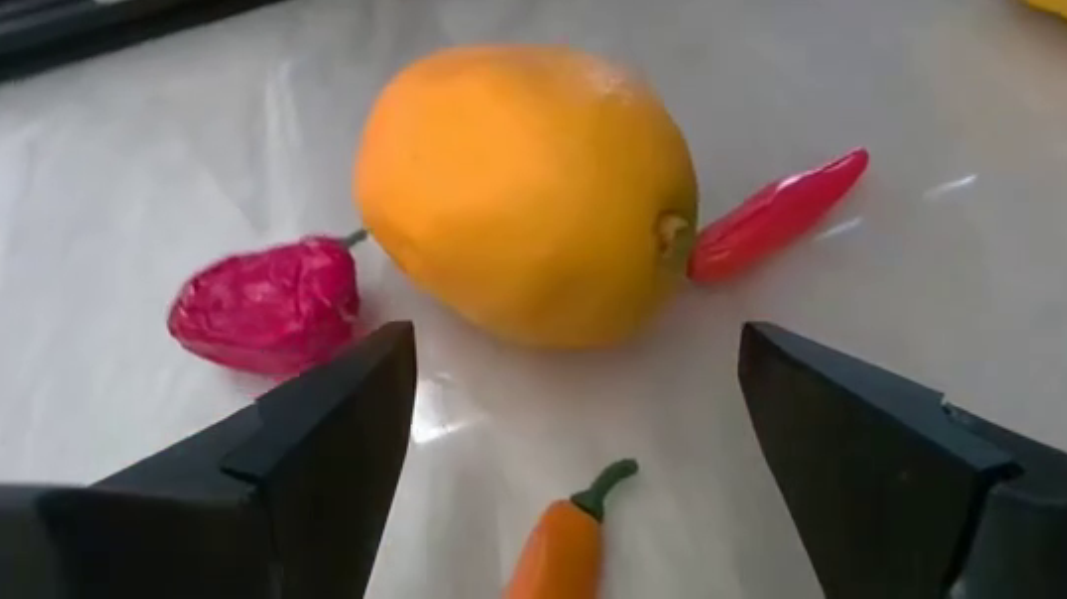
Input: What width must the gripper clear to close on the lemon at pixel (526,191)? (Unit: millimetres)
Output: 65 mm.
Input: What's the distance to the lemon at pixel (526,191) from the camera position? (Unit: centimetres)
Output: 10.5 cm.
